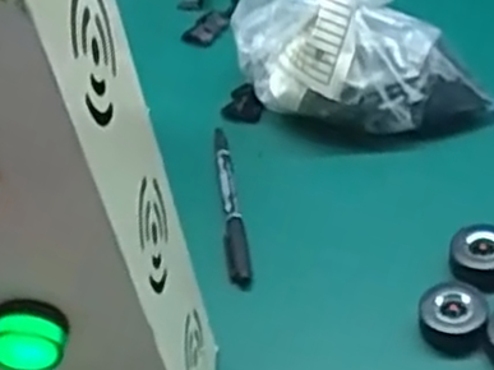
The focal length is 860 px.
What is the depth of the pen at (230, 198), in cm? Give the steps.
Edges: (217, 127), (243, 289)
Real span across the view ≈ 10.6 cm
Span in pixels = sqrt((243 - 217)^2 + (289 - 127)^2) = 164 px
Distance from the camera = focal length * real span / span in pixels = 860 * 10.6 / 164 = 55.6 cm
